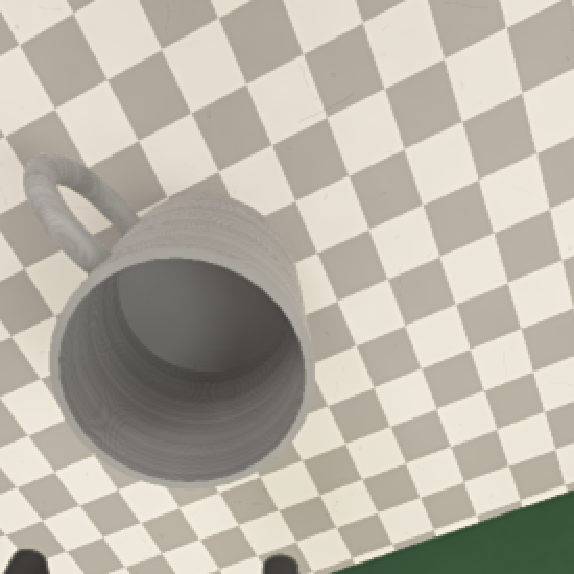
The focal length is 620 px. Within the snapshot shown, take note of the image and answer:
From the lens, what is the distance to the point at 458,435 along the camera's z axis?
303 mm

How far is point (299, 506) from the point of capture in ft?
1.024

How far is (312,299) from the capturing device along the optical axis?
280mm

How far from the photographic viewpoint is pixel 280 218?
26.9cm

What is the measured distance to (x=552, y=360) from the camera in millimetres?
293

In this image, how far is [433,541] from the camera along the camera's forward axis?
738 millimetres

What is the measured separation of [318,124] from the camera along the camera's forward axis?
10.22 inches
